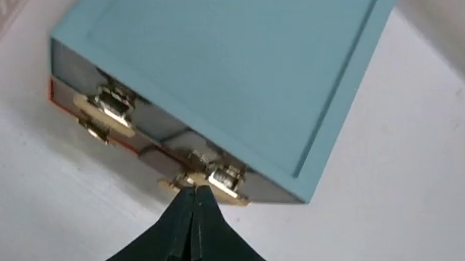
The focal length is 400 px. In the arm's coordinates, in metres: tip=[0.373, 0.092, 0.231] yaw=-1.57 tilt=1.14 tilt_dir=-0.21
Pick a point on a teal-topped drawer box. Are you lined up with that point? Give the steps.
Teal-topped drawer box: pixel (212, 53)
Spot straight below the gripper: (105, 215)
Gap right in the picture ≈ 0.028 m
Gap up in the picture ≈ 0.081 m
Picture right, in the arm's axes = (cos(yaw), sin(yaw)) = (cos(-1.57), sin(-1.57)) = (0.001, -1.000)
Picture up, in the arm's axes = (-sin(yaw), cos(yaw)) = (1.000, 0.001)
Move = gap right × picture right + gap up × picture up = 0.028 × (0.001, -1.000) + 0.081 × (1.000, 0.001) = (0.081, -0.028) m
New position = tip + move = (0.373, 0.092) + (0.081, -0.028) = (0.454, 0.064) m
Length of the move = √(0.081² + (-0.028)²) = 0.086 m
Lined up (within 0.02 m)? 0.086 ≥ 0.02, so no
